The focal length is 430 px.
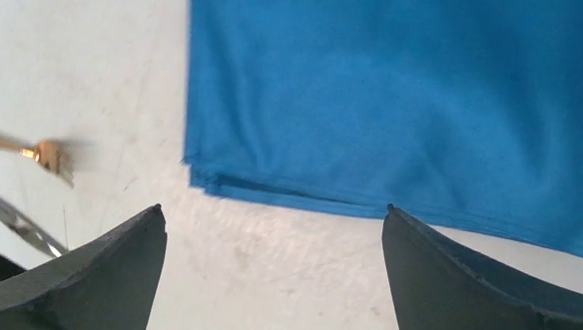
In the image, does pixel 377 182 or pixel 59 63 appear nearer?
pixel 377 182

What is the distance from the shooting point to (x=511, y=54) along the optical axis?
22.0cm

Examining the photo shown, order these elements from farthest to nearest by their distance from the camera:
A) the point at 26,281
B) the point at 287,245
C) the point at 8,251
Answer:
the point at 8,251 > the point at 287,245 > the point at 26,281

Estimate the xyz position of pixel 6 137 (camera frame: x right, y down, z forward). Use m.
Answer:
(-0.225, -0.022, 0.330)

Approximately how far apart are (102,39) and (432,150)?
0.227m

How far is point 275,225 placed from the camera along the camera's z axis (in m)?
0.285

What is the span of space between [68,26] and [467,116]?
267 millimetres

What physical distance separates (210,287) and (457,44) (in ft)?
0.739

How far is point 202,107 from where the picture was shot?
0.912 ft

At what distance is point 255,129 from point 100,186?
0.438 ft

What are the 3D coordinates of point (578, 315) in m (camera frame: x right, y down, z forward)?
(0.042, 0.022, 0.065)

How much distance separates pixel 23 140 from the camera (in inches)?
12.82

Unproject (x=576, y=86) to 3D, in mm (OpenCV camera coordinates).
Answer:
(137, -38, 211)

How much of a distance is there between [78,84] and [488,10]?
266 millimetres

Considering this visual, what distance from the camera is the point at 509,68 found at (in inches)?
8.70

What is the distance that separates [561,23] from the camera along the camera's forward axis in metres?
0.208

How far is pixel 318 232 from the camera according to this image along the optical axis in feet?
0.910

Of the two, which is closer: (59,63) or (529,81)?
(529,81)

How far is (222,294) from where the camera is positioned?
306 mm

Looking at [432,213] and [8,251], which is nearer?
[432,213]

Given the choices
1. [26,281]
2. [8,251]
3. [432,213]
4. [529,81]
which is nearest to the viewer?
[26,281]

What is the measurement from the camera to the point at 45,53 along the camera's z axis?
304 mm

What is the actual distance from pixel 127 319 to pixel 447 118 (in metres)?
0.193
